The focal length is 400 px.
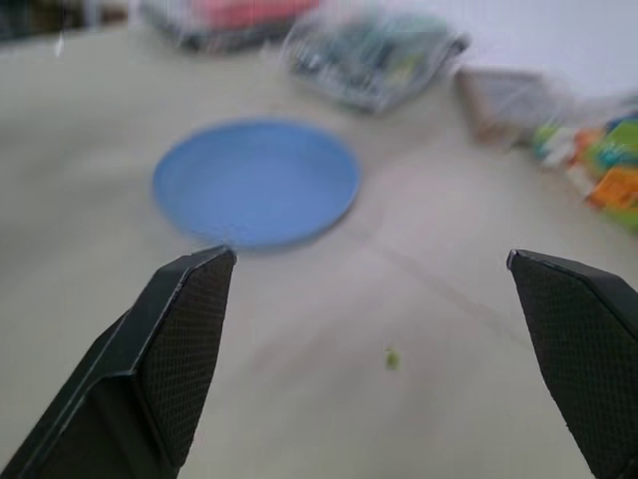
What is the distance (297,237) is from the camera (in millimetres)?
343

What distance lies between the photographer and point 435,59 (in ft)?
2.06

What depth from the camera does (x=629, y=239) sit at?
15.33 inches

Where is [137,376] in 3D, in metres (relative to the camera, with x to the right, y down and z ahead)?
(-0.026, 0.020, 0.057)

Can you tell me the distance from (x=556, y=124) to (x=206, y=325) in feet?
1.72

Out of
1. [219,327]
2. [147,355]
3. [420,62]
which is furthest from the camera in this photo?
[420,62]

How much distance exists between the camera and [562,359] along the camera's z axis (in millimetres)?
79

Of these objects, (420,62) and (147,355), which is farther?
(420,62)

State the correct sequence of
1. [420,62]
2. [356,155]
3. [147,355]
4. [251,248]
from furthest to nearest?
[420,62]
[356,155]
[251,248]
[147,355]

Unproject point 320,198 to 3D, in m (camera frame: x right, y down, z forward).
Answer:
(0.007, -0.041, 0.391)

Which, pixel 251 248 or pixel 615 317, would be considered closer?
pixel 615 317

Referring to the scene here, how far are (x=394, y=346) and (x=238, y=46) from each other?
1.936ft

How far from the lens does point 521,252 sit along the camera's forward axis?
9.8 centimetres

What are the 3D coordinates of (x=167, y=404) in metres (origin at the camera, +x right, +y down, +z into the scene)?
(-0.024, 0.027, 0.065)

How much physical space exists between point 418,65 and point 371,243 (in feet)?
1.22

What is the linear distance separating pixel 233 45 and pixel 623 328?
71.5 centimetres

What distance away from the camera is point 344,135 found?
498 mm

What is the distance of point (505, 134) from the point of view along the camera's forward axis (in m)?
0.48

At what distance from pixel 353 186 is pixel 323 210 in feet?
0.16

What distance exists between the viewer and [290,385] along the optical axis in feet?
0.85

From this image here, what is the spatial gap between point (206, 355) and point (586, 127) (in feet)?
1.72

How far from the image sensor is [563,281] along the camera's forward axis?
79 mm

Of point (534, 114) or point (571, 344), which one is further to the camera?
point (534, 114)
